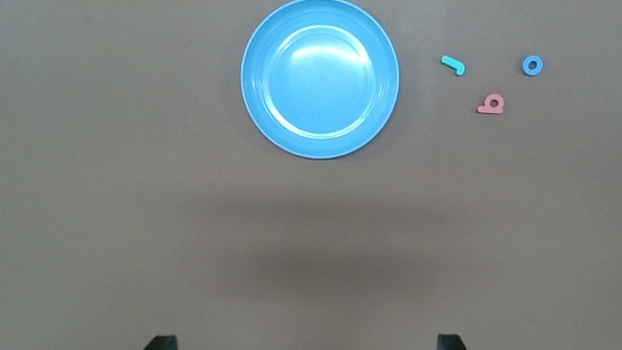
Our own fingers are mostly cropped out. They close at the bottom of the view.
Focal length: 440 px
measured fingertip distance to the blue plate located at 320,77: 0.442 m.
